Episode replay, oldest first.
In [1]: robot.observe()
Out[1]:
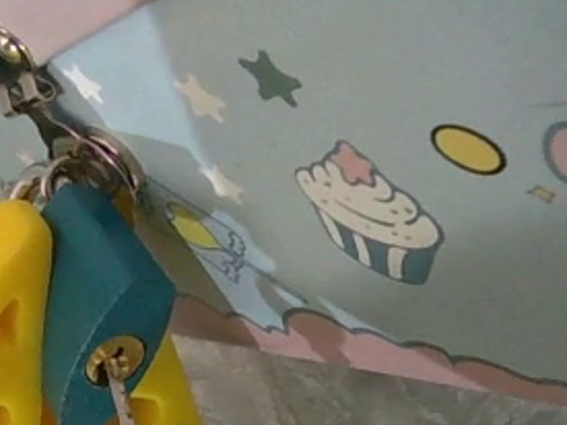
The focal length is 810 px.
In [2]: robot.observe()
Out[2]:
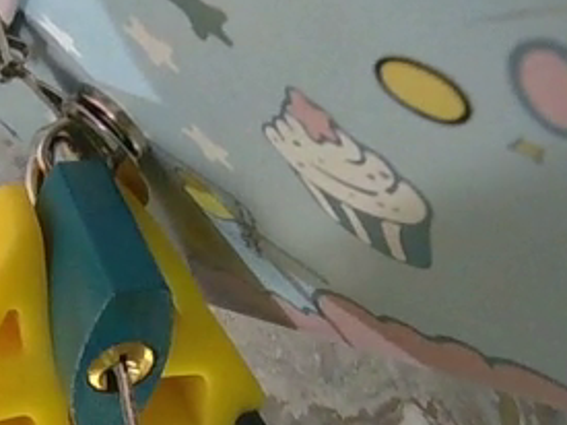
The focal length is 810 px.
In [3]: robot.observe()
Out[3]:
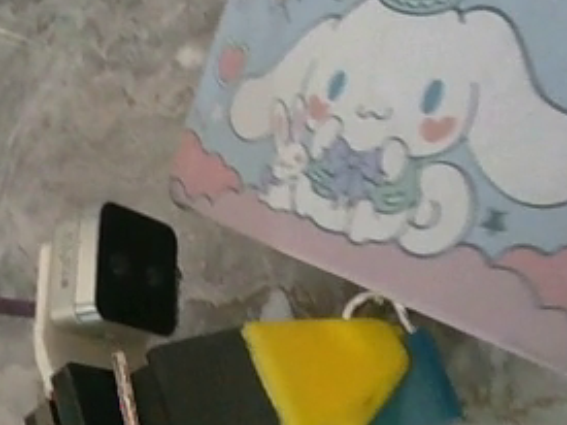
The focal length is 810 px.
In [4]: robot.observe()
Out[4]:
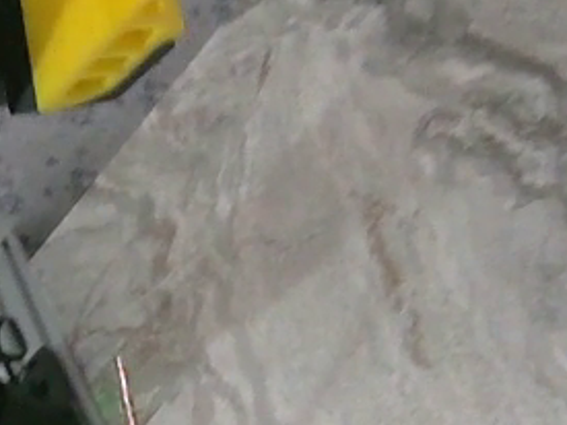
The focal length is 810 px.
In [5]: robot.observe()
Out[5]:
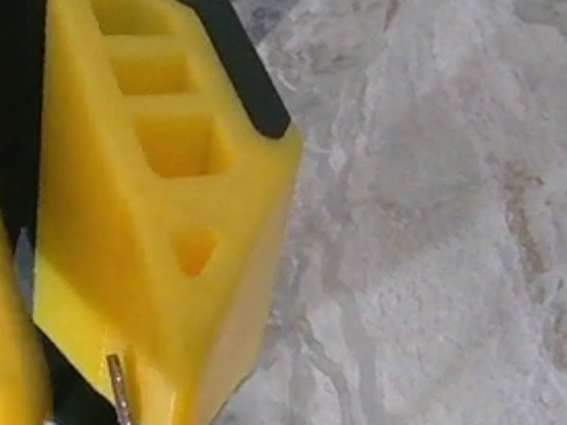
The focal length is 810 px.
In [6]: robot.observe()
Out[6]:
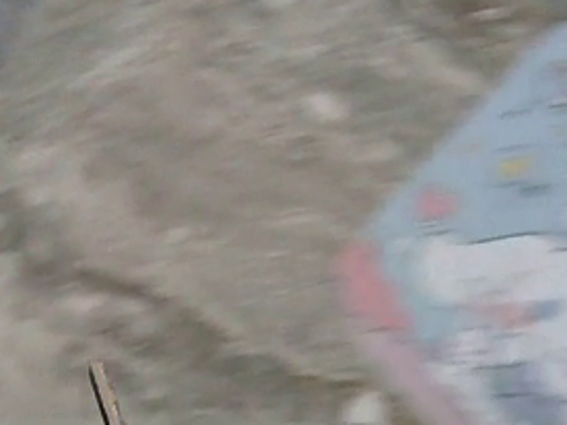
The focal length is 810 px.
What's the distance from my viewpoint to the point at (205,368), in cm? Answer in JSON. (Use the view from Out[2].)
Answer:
{"estimate_cm": 10.8}
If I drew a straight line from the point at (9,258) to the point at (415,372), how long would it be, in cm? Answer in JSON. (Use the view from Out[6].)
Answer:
{"estimate_cm": 41.4}
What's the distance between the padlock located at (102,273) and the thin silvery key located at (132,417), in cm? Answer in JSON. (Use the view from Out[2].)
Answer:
{"estimate_cm": 1.8}
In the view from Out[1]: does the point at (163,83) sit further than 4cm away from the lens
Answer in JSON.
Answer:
{"estimate": true}
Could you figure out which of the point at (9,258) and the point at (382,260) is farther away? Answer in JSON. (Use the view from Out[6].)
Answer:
{"estimate": "point at (9,258)"}
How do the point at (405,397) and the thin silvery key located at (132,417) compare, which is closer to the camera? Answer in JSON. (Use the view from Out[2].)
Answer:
{"estimate": "thin silvery key located at (132,417)"}
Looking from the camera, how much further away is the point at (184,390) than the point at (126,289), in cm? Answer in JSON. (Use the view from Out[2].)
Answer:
{"estimate_cm": 2.8}
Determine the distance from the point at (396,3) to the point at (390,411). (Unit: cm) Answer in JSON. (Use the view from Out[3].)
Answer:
{"estimate_cm": 10.3}
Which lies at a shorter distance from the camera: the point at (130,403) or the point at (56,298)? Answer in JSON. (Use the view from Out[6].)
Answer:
{"estimate": "point at (130,403)"}
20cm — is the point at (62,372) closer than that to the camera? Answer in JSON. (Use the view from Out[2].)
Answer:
{"estimate": true}
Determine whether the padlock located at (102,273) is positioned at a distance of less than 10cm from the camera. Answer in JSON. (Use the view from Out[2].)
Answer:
{"estimate": true}
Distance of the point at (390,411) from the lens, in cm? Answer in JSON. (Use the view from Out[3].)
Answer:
{"estimate_cm": 21.2}
